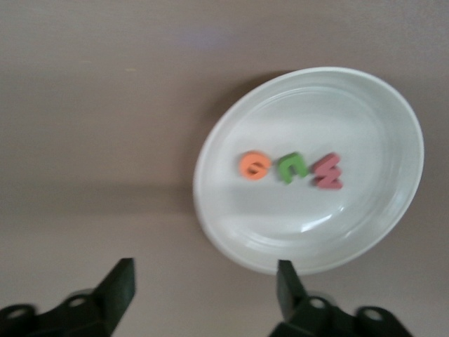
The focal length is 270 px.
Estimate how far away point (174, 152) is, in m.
0.241
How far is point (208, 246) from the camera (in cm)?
28.8
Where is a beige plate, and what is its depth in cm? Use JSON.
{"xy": [393, 106], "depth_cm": 21.5}
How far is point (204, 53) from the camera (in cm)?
21.0
